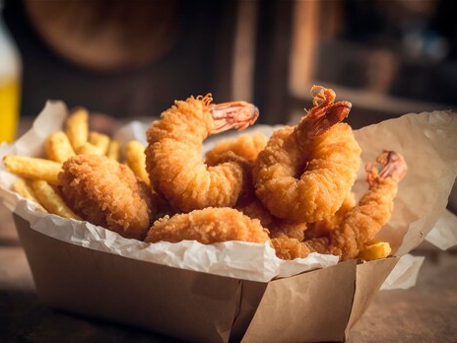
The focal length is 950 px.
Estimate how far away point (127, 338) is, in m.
0.477
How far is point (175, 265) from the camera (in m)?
0.432
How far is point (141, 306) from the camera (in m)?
0.461
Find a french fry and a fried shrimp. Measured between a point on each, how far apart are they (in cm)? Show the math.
French fry: at (33, 168), depth ≈ 50.3 cm
Fried shrimp: at (309, 163), depth ≈ 47.0 cm
Gap across the image ≈ 14.1 cm
Depth gap = 50.3 − 47.0 = 3.3 cm
Total distance = √(gap across the image² + depth gap²) = √(14.1² + 3.3²) = 14.5 cm
